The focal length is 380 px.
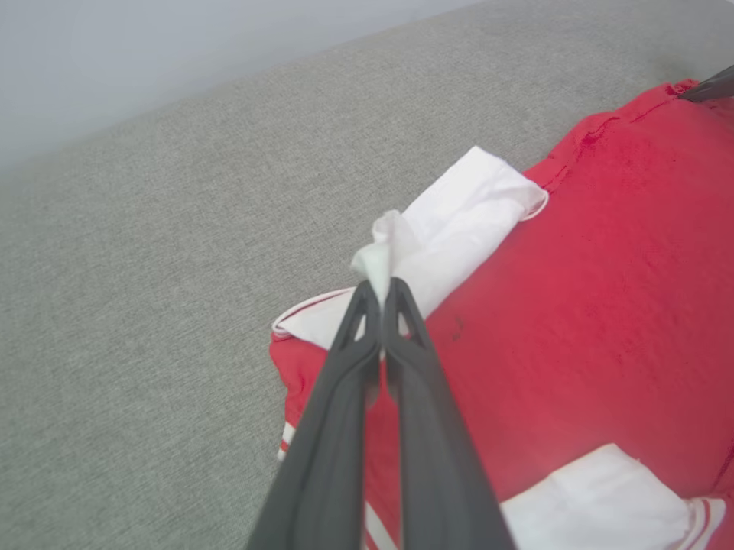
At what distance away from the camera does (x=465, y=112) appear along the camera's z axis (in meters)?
0.30

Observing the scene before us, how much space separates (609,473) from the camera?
0.554 feet

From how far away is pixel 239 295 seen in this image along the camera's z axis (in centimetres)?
22.8

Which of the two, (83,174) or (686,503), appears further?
(83,174)

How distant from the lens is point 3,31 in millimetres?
354

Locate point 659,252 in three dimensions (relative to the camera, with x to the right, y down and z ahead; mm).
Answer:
(191, -15, 228)

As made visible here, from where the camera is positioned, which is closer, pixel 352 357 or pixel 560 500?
pixel 352 357

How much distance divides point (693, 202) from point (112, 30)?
55.6cm

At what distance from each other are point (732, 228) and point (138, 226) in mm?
405

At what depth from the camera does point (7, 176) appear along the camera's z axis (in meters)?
0.30

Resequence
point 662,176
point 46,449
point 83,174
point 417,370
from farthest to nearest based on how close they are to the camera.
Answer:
point 83,174 → point 662,176 → point 46,449 → point 417,370

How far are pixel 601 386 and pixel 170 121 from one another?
367 millimetres

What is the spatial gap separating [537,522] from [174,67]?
549 millimetres

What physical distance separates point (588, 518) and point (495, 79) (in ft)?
1.06

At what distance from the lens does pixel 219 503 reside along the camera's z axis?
180 mm

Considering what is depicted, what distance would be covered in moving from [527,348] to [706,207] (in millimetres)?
180

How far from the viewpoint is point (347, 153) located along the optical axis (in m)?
0.28

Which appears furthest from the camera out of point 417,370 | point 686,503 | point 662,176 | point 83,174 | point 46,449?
point 83,174

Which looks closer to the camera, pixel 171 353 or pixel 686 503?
pixel 686 503

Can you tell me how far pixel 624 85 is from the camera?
307mm

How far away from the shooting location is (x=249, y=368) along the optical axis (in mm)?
207

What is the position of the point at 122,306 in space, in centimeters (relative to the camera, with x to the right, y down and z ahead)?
(-14.1, 1.8, 23.0)

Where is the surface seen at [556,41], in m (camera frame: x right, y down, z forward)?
(0.187, -0.232, 0.346)
